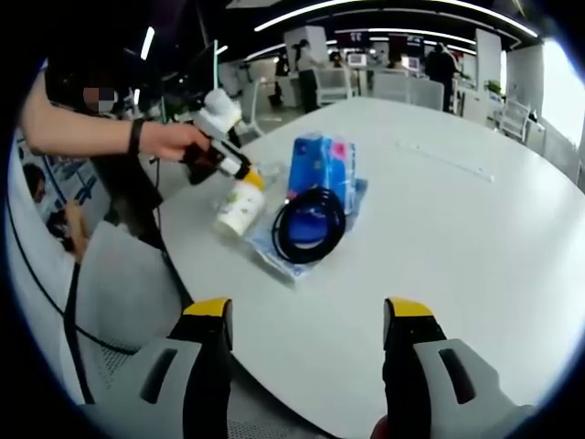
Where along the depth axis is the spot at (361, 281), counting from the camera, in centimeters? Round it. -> 23 centimeters
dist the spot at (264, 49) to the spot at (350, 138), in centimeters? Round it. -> 473 centimeters
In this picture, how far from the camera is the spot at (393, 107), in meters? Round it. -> 0.77 meters
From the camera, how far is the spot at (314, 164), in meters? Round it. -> 0.31 meters
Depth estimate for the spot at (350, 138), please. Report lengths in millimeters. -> 531 millimeters
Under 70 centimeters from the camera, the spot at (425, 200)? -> Yes
